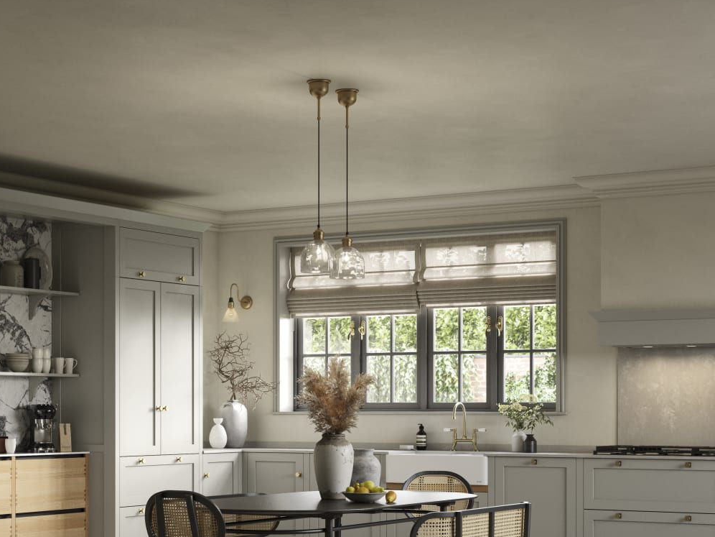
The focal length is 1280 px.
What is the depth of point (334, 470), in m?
6.227
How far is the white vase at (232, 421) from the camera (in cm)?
972.7
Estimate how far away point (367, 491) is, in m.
6.125
